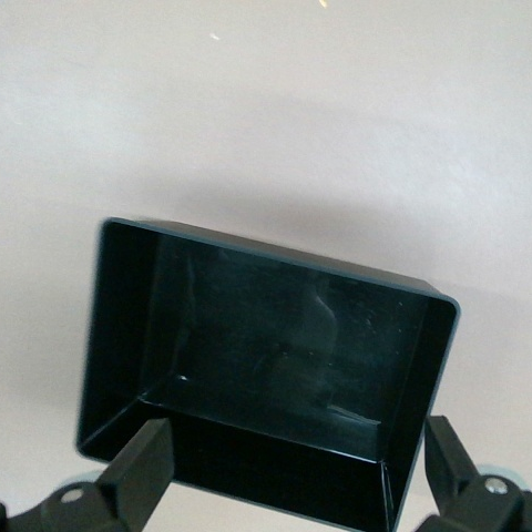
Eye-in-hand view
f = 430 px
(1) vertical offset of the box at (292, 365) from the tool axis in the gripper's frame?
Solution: down: 3.1 inches
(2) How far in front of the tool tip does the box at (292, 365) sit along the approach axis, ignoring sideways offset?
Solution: 11.5 inches
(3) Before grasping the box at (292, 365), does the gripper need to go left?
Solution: yes
